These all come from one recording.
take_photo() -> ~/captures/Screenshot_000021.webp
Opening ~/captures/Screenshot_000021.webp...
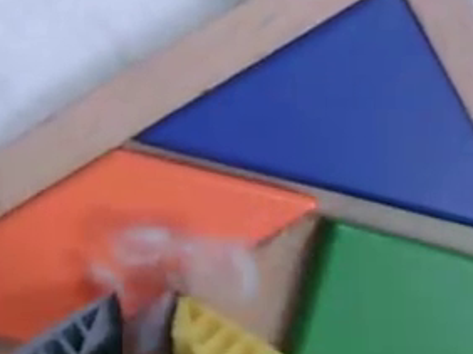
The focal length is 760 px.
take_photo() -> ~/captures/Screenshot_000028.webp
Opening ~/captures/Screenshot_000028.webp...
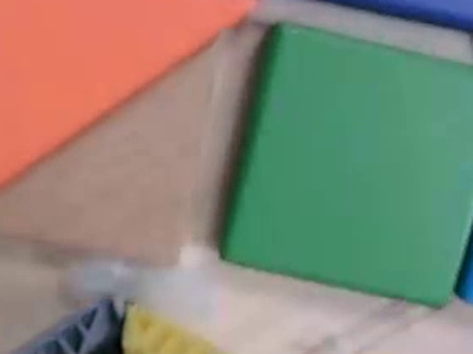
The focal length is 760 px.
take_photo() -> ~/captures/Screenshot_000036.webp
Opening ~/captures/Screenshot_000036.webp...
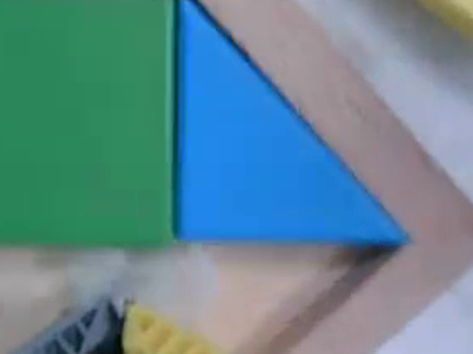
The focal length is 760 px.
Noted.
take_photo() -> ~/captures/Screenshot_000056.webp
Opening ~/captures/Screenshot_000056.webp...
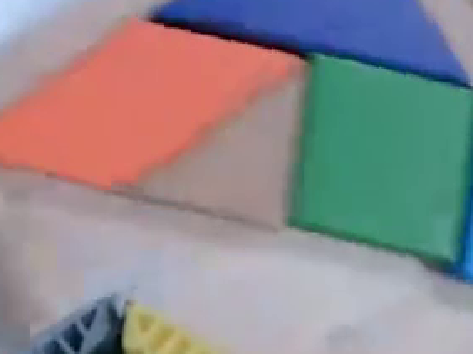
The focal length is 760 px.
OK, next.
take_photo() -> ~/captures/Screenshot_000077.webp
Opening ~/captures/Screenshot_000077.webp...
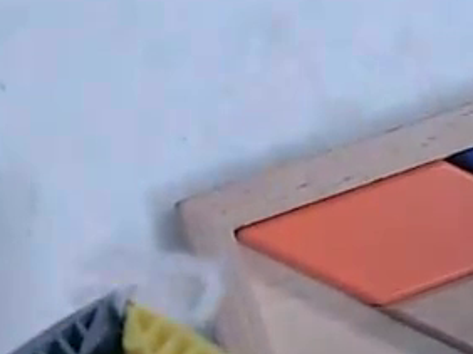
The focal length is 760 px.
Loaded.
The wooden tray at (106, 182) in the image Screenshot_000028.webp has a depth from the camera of 11.0 cm.
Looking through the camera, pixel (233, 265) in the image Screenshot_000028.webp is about 12.1 cm away.
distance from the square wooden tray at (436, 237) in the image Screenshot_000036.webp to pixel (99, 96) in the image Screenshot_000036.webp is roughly 5.3 cm
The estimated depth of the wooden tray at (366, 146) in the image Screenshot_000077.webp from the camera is 16.9 cm.
